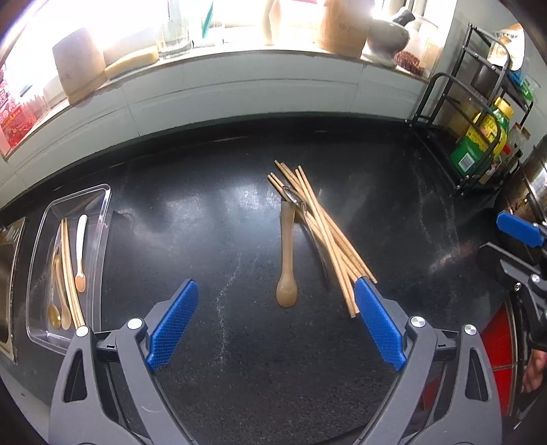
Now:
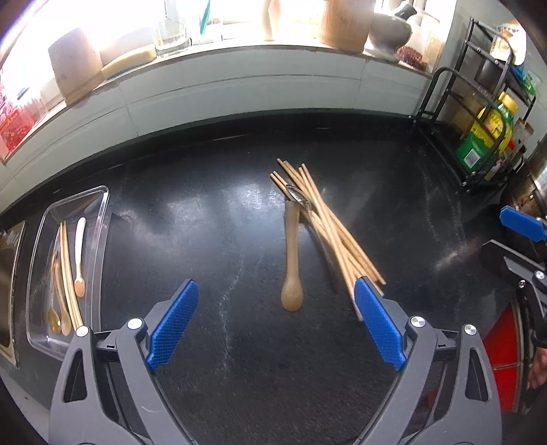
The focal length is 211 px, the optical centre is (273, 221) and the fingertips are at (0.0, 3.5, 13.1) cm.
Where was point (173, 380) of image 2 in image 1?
[171, 373]
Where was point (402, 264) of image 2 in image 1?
[395, 265]
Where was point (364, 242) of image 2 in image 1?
[358, 244]
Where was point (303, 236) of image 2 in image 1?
[298, 235]
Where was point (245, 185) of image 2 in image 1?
[243, 185]
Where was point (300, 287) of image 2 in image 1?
[295, 284]
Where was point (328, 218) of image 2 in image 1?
[323, 219]
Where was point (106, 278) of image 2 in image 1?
[106, 276]
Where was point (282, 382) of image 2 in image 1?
[276, 376]
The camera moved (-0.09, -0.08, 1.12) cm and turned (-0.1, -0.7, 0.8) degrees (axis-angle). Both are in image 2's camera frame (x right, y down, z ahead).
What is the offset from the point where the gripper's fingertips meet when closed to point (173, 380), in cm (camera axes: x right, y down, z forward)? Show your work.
Match in image 1: (171, 373)
Lens distortion: too large to triangulate
Depth ≈ 17.0 cm
Right of the camera ≈ -11.5 cm
Down from the camera ≈ 18.3 cm
From the fingertips = (right, down, depth) − fingertips = (-11.5, 18.3, 17.0) − (0.0, 3.5, 13.1) = (-11.5, 14.8, 3.9) cm
Is that point where the fingertips would close? no
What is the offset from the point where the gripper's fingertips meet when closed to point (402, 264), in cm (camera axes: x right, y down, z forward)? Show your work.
Match in image 1: (395, 265)
Lens distortion: too large to triangulate
Depth ≈ 25.7 cm
Right of the camera ≈ 18.4 cm
Down from the camera ≈ 6.1 cm
From the fingertips = (right, down, depth) − fingertips = (18.4, 6.1, 25.7) − (0.0, 3.5, 13.1) = (18.4, 2.6, 12.6) cm
Is that point where the fingertips would close? no
